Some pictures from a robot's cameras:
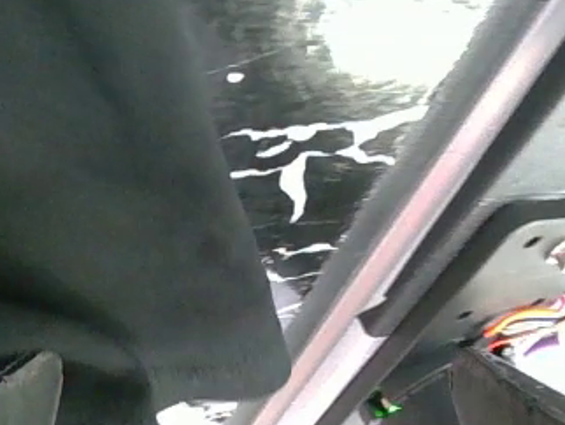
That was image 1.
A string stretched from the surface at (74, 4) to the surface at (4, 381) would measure 6.4 cm.
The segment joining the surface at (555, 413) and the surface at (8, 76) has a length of 10.1 cm.
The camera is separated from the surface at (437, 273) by 23.6 cm.
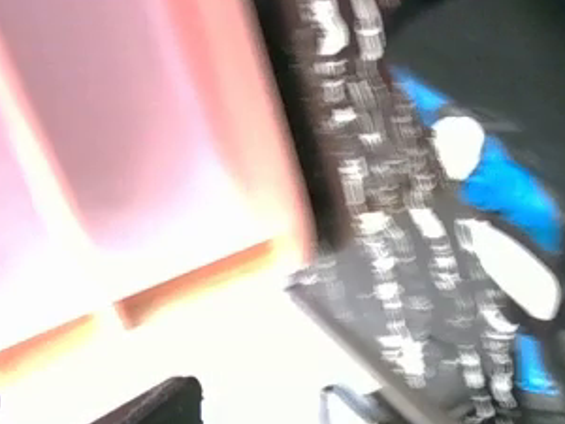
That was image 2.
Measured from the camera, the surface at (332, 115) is 53.8 cm away.
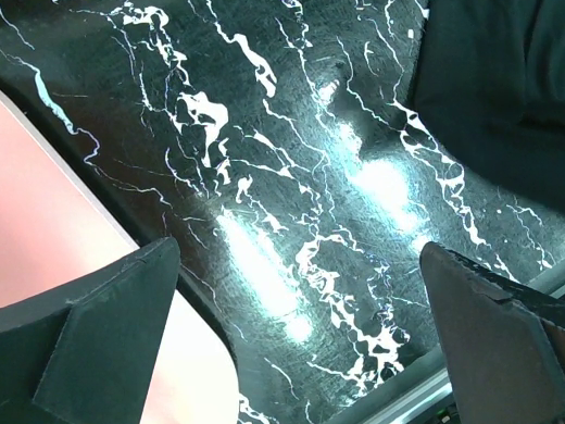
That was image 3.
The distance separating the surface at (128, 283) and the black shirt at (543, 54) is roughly 37.6 cm.
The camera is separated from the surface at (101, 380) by 9.8 cm.
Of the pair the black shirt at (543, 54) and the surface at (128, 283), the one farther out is the black shirt at (543, 54).
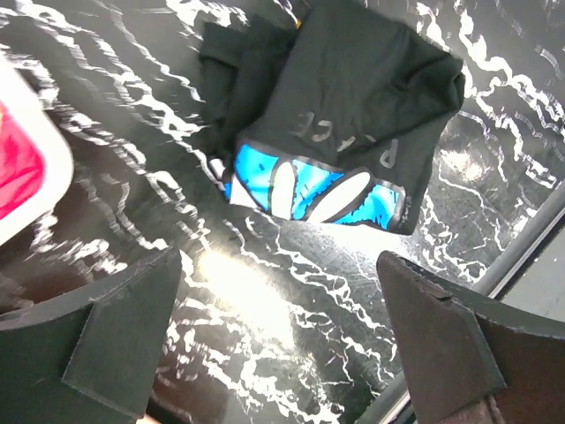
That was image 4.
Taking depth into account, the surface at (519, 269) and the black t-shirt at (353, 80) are 32.5 cm apart.
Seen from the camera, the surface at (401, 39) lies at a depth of 34.1 cm.
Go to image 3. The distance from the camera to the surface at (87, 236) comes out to 30.8 cm.
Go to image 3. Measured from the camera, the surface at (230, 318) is 36.5 cm away.
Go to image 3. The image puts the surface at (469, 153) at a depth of 35.5 cm.
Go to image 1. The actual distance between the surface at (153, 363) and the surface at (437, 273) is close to 11.4 cm.
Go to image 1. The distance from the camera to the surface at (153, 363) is 16.1 cm.
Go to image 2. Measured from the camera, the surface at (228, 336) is 86.9 cm away.
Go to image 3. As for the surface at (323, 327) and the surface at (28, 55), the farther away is the surface at (323, 327).
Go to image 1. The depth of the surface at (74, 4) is 10.6 cm.
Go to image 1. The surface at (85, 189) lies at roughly 13.1 cm from the camera.
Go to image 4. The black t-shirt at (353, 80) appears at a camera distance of 34.5 cm.
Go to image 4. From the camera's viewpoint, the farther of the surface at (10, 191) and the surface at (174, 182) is the surface at (174, 182).
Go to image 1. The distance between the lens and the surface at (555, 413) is 10.3 cm.
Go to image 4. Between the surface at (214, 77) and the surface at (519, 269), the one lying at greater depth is the surface at (519, 269).
